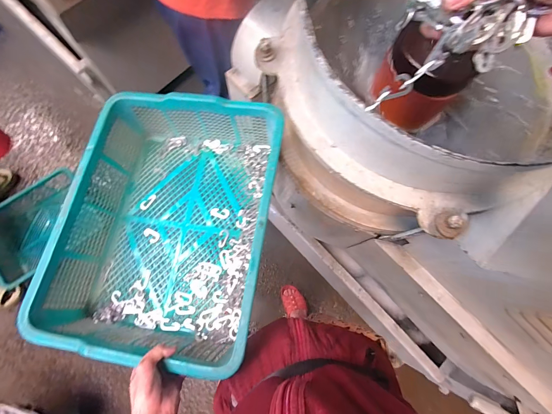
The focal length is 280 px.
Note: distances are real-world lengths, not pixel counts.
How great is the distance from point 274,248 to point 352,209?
0.798 m

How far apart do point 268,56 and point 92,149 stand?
0.385 meters

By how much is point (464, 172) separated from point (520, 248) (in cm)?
16.9

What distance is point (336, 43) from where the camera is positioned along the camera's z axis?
1.876 ft

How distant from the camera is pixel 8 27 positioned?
5.685ft

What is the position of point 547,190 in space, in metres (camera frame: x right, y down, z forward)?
(0.467, -0.028, 0.487)

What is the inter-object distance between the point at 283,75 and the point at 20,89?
1.852m

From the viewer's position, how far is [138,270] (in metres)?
0.587

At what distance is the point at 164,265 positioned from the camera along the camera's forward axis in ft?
1.925

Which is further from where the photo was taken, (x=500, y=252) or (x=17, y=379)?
(x=17, y=379)

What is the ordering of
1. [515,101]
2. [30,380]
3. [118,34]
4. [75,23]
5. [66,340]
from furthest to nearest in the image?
[30,380], [118,34], [75,23], [515,101], [66,340]

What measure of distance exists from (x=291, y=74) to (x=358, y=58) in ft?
0.586

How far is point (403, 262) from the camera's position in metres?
0.633

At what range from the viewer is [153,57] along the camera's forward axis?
3.816 ft

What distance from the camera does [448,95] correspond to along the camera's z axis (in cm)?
50.4

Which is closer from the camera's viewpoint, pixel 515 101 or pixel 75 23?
pixel 515 101

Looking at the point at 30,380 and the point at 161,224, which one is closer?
the point at 161,224

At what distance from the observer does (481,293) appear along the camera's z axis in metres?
0.539

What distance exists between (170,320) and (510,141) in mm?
718

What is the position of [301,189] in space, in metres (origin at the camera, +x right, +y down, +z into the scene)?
(0.058, -0.041, 0.647)

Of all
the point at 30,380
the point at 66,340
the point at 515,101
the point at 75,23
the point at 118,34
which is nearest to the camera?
the point at 66,340

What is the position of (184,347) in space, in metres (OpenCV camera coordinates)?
(-0.154, 0.236, 0.477)

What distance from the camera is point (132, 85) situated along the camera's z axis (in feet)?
4.086
